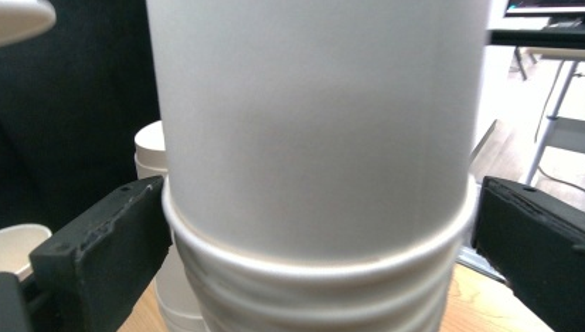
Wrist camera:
From the lens, point <84, 142> is about 106.1 centimeters away.
The Euclidean distance from point <106, 210> to point <485, 210> measures 9.6 centimeters.
Along the camera's viewing axis, point <473, 166> is 172.1 centimeters out.
Compared with point <485, 210>, point <91, 73> is farther from the lens by 91.7 centimeters.
The offset in depth of point <94, 114> relative to point <575, 44> is 31.0 centimeters.
The straight-line distance between point <84, 142> and point <575, 44> is 145.6 centimeters.
